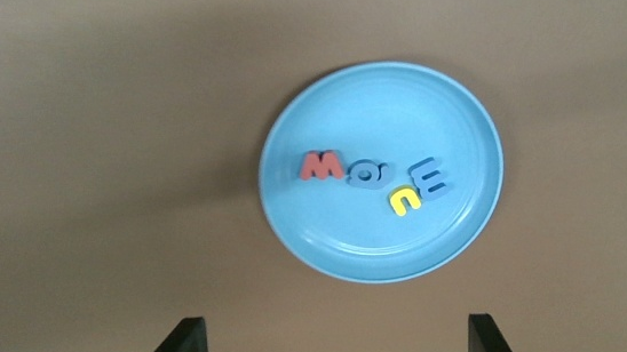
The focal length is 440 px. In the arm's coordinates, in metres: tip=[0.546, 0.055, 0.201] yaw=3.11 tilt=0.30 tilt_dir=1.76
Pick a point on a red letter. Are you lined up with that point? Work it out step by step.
Red letter: at (324, 164)
Where the gripper would land: (334, 132)
Error right in the image ≈ -0.009 m
Error up in the image ≈ -0.024 m
Image right, in the arm's axes = (cos(yaw), sin(yaw)) = (cos(3.11), sin(3.11)) = (-1.000, 0.032)
Image up, in the arm's axes = (-sin(yaw), cos(yaw)) = (-0.032, -1.000)
Move = error right × image right + error up × image up = -0.009 × (-1.000, 0.032) + (-0.024) × (-0.032, -1.000) = (0.010, 0.024) m
New position = tip + move = (0.546, 0.055) + (0.010, 0.024) = (0.556, 0.079) m
Length of the move = √(0.010² + 0.024²) = 0.026 m
Lined up (within 0.02 m)? 0.026 ≥ 0.02, so no
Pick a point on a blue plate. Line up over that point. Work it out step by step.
Blue plate: at (390, 118)
Where the gripper would land: (334, 132)
Error right in the image ≈ 0.045 m
Error up in the image ≈ 0.010 m
Image right, in the arm's axes = (cos(yaw), sin(yaw)) = (cos(3.11), sin(3.11)) = (-1.000, 0.032)
Image up, in the arm's axes = (-sin(yaw), cos(yaw)) = (-0.032, -1.000)
Move = error right × image right + error up × image up = 0.045 × (-1.000, 0.032) + 0.010 × (-0.032, -1.000) = (-0.045, -0.009) m
New position = tip + move = (0.546, 0.055) + (-0.045, -0.009) = (0.501, 0.046) m
Length of the move = √((-0.045)² + (-0.009)²) = 0.046 m
Lined up before the move (within 0.02 m)? 0.046 ≥ 0.02, so no
